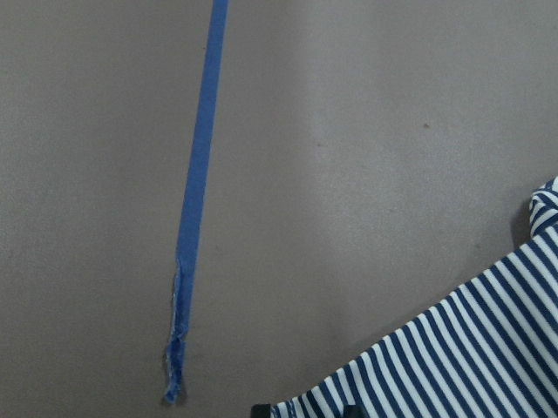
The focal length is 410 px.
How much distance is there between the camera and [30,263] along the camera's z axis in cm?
18.5

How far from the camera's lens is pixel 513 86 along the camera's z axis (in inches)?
9.29

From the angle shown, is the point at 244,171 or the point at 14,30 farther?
the point at 14,30

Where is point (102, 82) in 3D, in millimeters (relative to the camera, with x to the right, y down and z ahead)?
(-102, -74, 233)

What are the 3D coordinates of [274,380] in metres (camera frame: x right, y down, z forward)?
(-0.002, 0.069, 0.165)

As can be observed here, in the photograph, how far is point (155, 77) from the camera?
0.23 metres

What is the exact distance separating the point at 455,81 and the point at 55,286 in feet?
0.78

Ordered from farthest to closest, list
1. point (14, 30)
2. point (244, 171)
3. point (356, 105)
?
point (14, 30) → point (356, 105) → point (244, 171)

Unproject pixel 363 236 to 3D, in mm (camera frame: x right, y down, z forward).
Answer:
(40, 12, 193)

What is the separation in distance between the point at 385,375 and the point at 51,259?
156mm

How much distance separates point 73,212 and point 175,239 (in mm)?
53

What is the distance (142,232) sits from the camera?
19.2 cm

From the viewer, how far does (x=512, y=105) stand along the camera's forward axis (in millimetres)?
230

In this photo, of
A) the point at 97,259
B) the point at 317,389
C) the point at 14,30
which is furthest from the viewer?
the point at 14,30

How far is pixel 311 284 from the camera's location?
0.18m

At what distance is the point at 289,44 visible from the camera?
0.25 meters

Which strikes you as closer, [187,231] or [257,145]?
[187,231]

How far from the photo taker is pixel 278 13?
0.852ft

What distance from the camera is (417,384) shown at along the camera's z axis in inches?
6.37

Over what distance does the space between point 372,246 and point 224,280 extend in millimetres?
71

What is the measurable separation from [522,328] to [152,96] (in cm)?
21.6

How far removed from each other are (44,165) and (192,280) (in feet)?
0.33

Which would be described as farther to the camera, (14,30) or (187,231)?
(14,30)
